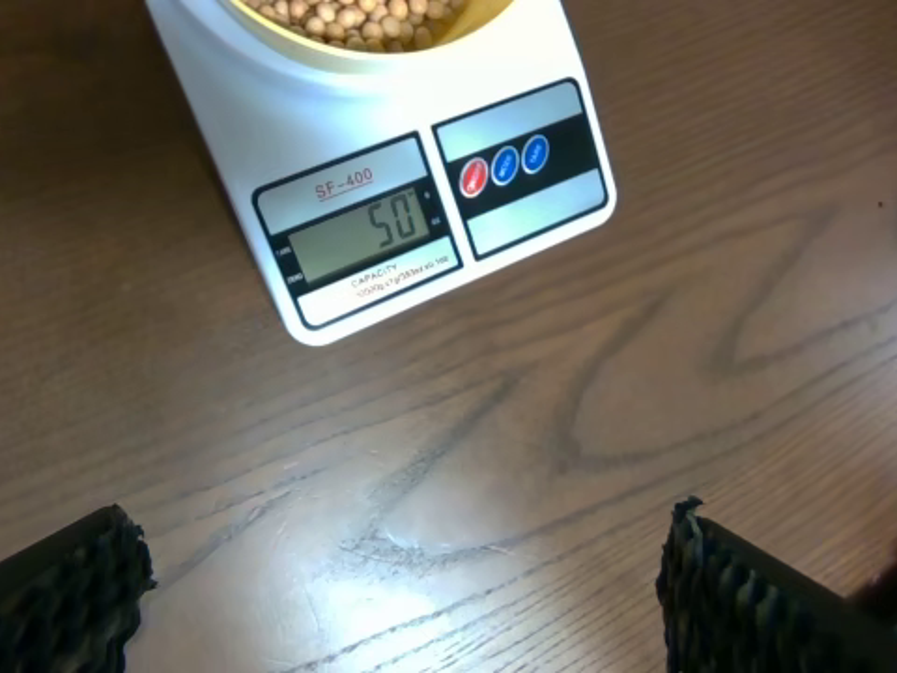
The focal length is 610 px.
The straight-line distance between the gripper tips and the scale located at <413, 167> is 16.7 cm.
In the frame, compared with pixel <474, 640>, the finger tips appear higher.
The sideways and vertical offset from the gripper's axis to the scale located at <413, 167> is 0.2 cm to the right and 2.8 cm up.
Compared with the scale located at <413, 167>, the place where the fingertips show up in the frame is lower.
